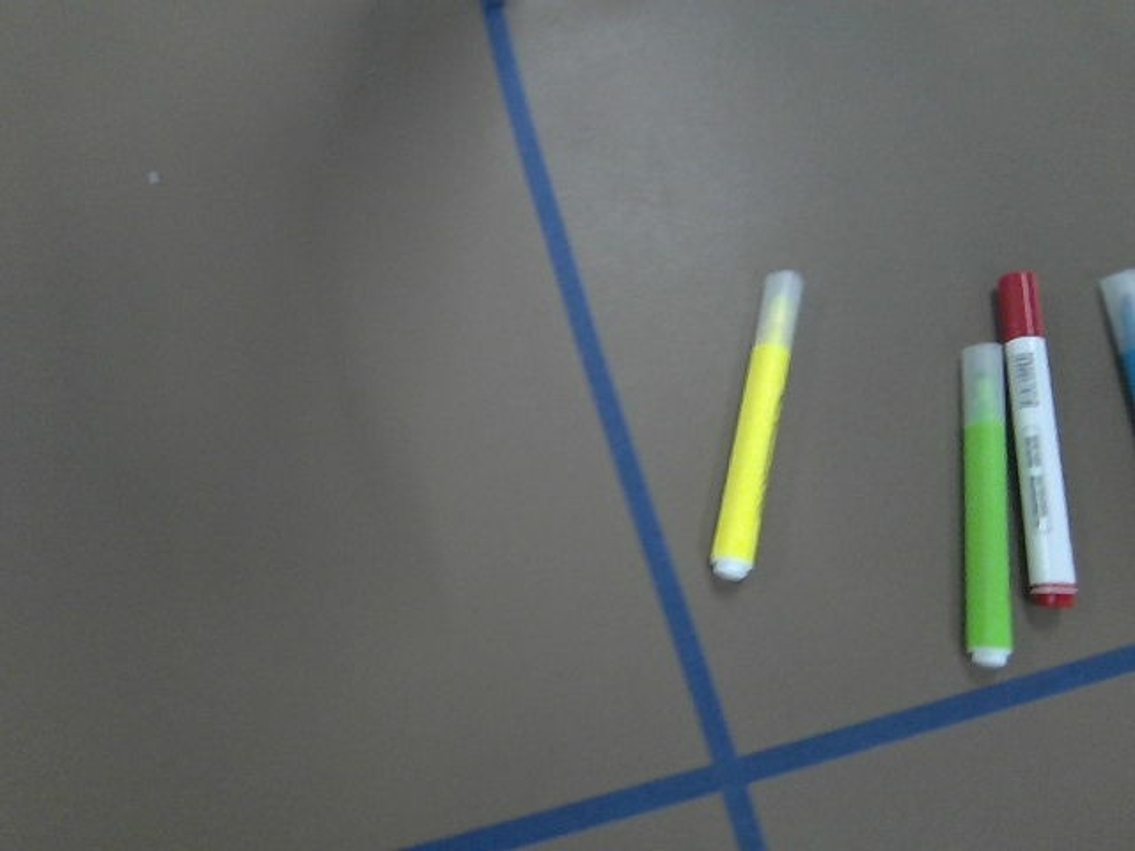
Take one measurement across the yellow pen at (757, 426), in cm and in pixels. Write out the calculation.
Physical span ≈ 13.6 cm
Edges: (728, 578), (788, 271)
Span in the image = sqrt((788 - 728)^2 + (578 - 271)^2) = 313 px
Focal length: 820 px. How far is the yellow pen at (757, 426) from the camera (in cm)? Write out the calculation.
Depth = focal length * physical span / span in the image = 820 * 13.6 / 313 = 35.6 cm
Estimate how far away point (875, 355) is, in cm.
35.3
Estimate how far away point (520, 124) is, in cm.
37.0
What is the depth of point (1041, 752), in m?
0.314
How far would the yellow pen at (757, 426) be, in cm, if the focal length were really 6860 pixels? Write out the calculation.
Depth = focal length * physical span / span in the image = 6860 * 13.6 / 313 = 298.1 cm
